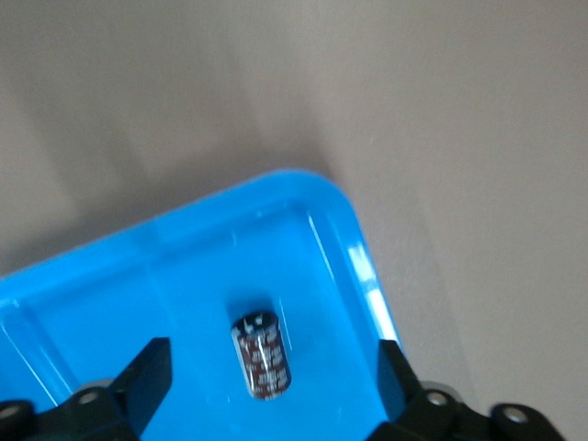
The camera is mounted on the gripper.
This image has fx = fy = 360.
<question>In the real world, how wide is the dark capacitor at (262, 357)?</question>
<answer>2.7 cm</answer>
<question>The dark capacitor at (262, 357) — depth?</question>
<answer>20.8 cm</answer>
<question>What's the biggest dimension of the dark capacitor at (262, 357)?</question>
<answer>5.3 cm</answer>
